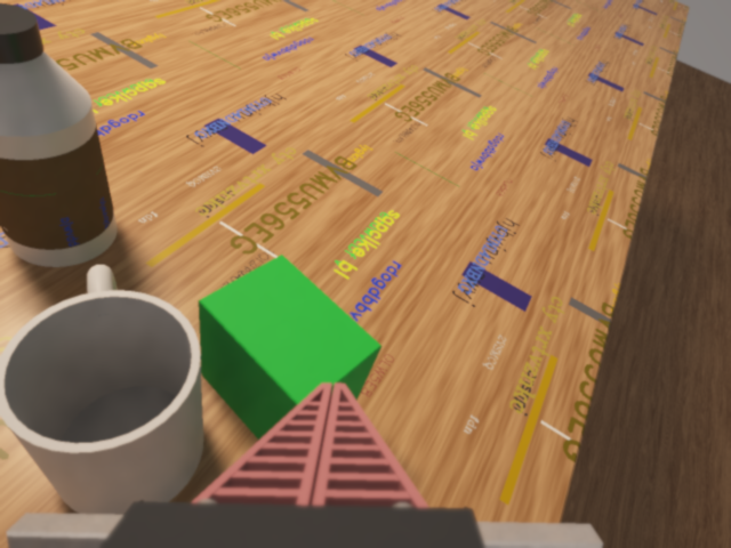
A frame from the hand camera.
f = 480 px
the mug near (105, 394) depth value = 242 mm
point (166, 271) to the block near (279, 344) straight line = 134 mm
farther from viewpoint point (649, 327) vs the bottle near (48, 154) = point (649, 327)
